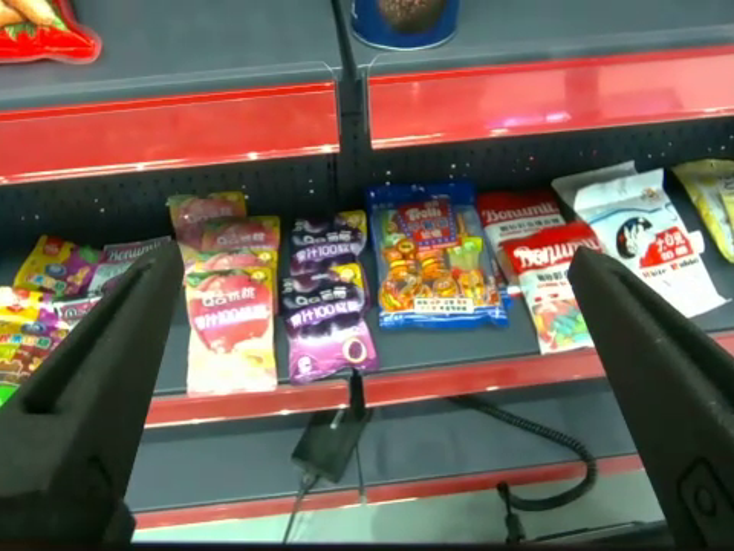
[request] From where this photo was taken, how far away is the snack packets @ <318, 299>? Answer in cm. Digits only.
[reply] 66.3
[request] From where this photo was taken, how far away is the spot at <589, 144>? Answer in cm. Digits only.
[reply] 77.2
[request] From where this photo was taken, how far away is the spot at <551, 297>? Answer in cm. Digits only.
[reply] 65.8
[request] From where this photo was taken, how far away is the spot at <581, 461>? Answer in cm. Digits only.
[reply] 95.5
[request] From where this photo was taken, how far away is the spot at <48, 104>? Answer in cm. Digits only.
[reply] 27.8
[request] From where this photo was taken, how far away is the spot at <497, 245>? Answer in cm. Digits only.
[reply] 71.0
